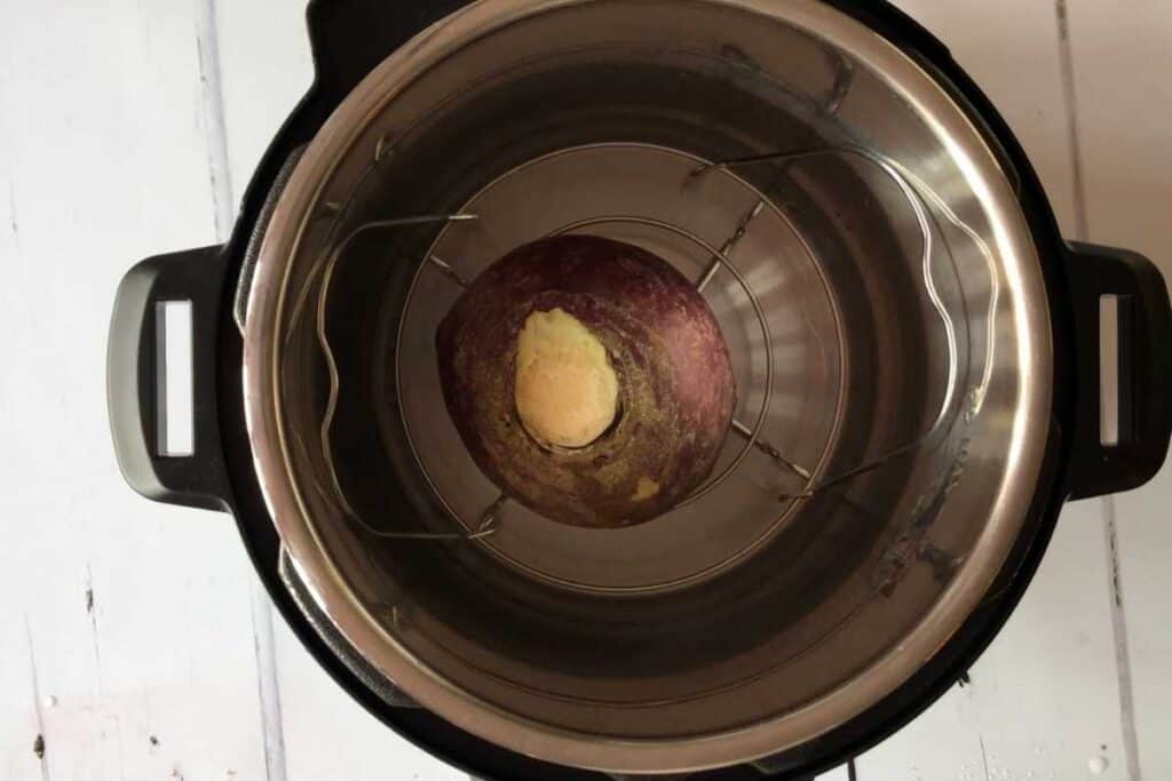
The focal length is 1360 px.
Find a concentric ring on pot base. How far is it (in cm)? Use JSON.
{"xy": [742, 312], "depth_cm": 45.4}
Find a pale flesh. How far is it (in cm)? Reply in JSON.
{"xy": [564, 381], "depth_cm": 43.3}
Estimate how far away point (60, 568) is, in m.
0.478
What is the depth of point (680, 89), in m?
0.413
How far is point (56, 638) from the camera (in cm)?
47.8
